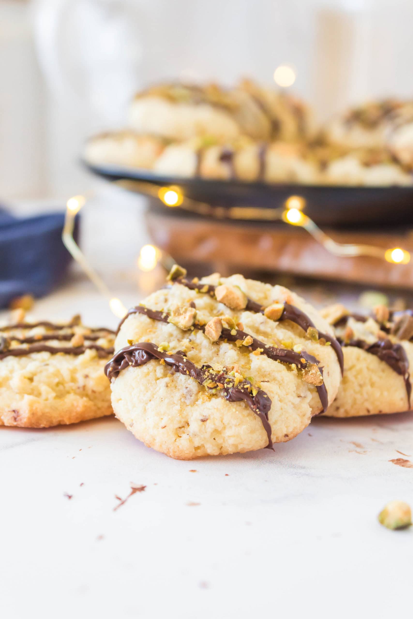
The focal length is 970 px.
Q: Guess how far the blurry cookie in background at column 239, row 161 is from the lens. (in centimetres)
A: 38.7
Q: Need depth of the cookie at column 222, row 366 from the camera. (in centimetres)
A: 26.0
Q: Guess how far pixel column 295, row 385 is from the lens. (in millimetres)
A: 259
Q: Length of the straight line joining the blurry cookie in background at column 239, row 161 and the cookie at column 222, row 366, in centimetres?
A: 14.7
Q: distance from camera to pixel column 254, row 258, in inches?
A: 16.6
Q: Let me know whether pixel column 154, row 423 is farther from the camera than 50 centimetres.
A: no
